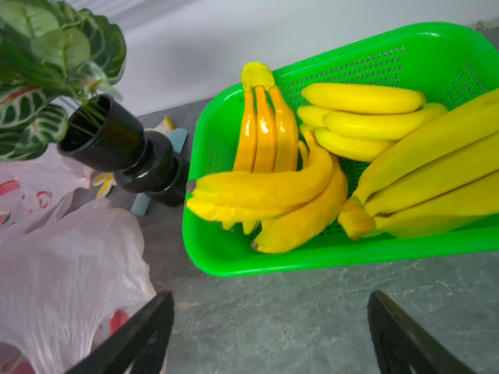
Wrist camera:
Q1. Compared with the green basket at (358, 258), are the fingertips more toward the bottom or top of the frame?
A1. bottom

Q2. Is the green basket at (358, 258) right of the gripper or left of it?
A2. right

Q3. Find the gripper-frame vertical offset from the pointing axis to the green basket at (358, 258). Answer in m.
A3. 0.054 down

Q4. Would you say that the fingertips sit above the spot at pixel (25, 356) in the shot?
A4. yes

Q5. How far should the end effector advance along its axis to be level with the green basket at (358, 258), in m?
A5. 0.081

